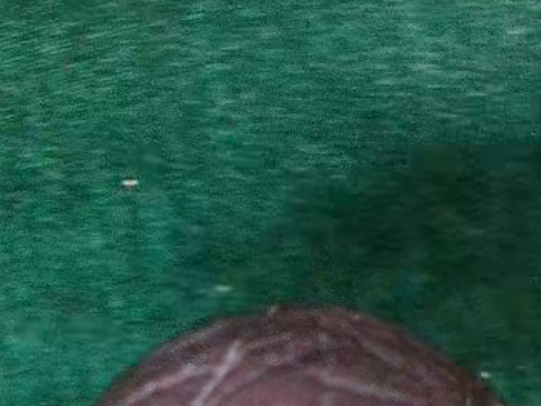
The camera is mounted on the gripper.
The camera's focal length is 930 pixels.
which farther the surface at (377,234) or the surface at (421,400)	the surface at (377,234)
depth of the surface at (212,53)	7.6 in
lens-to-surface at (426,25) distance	7.6 in
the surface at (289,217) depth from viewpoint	7.9 in
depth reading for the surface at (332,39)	7.6 in
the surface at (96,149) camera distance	7.7 in
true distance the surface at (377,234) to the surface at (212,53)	2.1 in
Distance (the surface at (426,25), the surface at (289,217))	1.9 in
